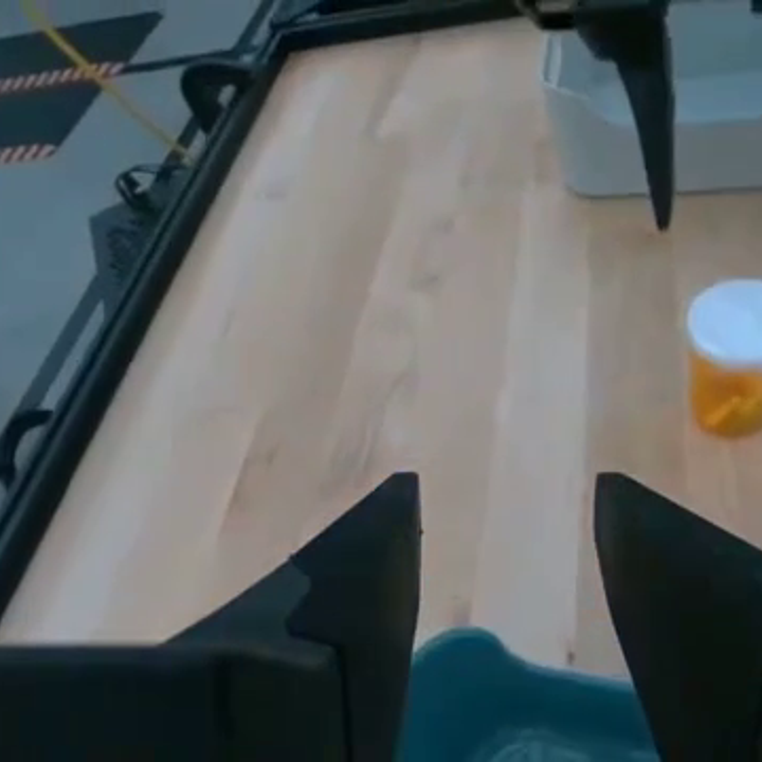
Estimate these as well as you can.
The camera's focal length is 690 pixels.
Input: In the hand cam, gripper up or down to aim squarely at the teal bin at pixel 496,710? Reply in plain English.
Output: Judging by the wrist camera, the tool tip reaches alignment with the teal bin at pixel 496,710 by moving down.
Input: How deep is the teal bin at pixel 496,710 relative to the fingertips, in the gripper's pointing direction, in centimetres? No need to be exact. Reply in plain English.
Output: Looking down the gripper's axis, the fingertips are behind the teal bin at pixel 496,710 by 10 cm.
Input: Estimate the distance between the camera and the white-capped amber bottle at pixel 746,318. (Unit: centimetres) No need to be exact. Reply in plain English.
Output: The camera is separated from the white-capped amber bottle at pixel 746,318 by 28 cm.
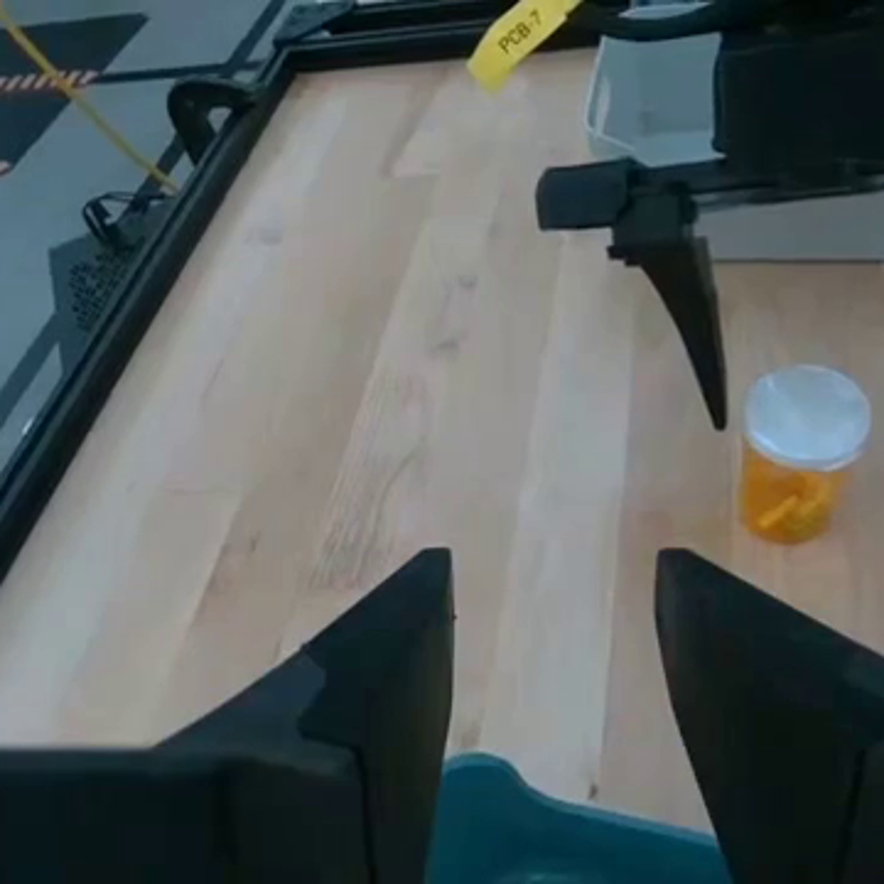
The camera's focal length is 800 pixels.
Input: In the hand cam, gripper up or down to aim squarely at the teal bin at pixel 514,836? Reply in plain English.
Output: Judging by the wrist camera, the tool tip reaches alignment with the teal bin at pixel 514,836 by moving down.
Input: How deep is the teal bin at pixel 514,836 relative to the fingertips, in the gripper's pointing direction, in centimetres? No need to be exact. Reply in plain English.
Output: Looking down the gripper's axis, the fingertips are behind the teal bin at pixel 514,836 by 10 cm.
